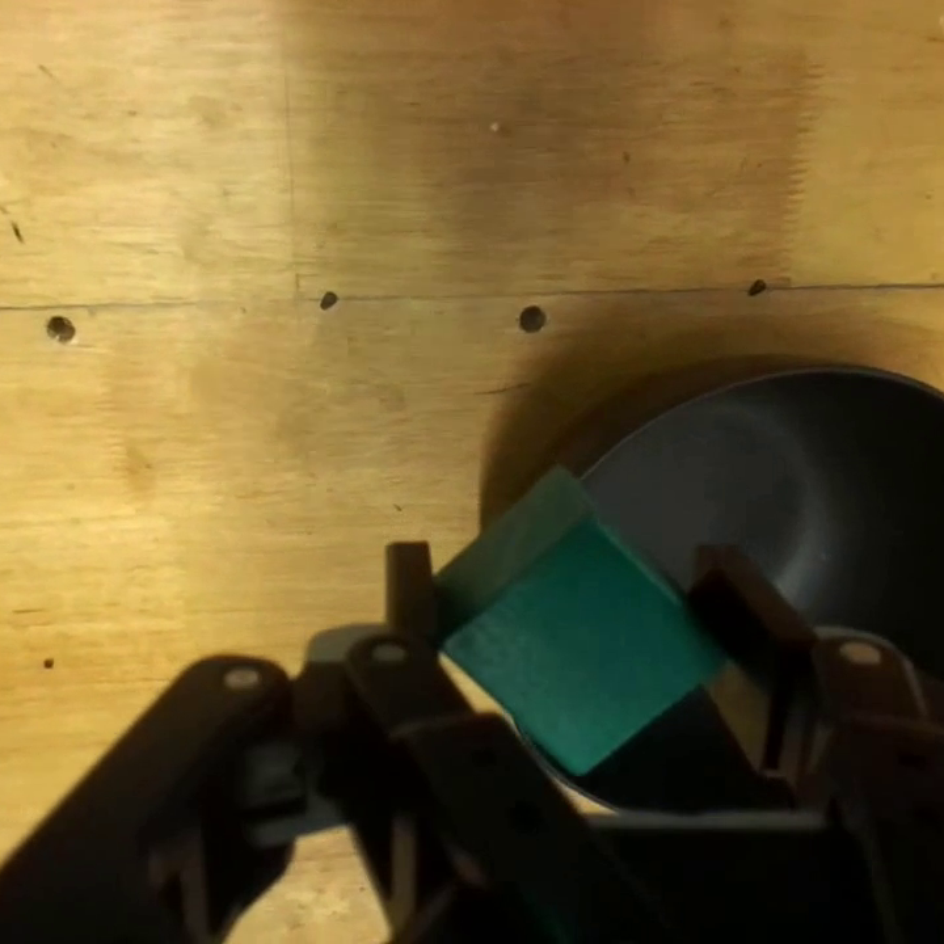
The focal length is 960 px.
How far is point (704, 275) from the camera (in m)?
0.33
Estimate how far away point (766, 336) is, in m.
0.34
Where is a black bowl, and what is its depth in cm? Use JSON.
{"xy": [824, 467], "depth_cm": 34.0}
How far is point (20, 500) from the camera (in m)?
0.34
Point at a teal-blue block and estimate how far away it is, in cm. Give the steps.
Location: (578, 640)
Edges: (482, 534), (650, 720)
Apparent size = sqrt((650 - 482)**2 + (720 - 534)**2) = 251 px
Real size ~ 4.0 cm
Distance = focal length * real size / apparent size = 960 * 4.0 / 251 = 15.3 cm
